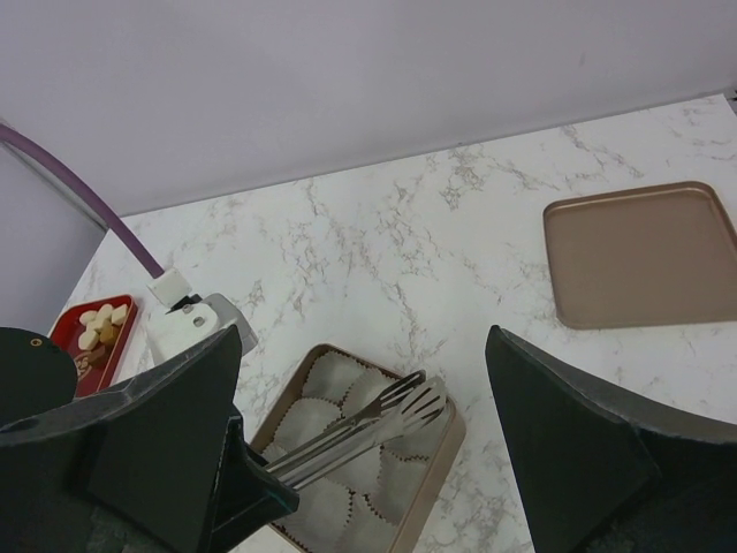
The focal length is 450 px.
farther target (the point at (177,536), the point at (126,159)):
the point at (126,159)
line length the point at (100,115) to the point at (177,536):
863 millimeters
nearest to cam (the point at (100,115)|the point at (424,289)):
the point at (424,289)
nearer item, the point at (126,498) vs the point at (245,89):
the point at (126,498)
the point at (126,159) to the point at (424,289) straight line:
647 millimeters
